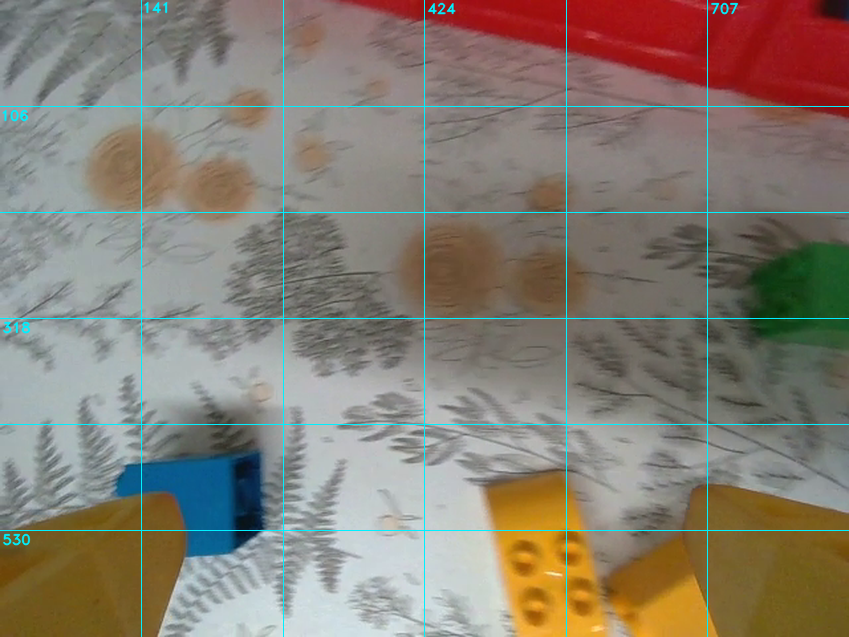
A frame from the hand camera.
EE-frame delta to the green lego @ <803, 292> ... Right 0.13 m, then up 0.00 m, then forward 0.10 m
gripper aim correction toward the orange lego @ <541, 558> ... Right 0.04 m, then down 0.08 m
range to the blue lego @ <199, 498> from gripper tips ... 0.12 m
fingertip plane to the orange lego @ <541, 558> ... 0.06 m
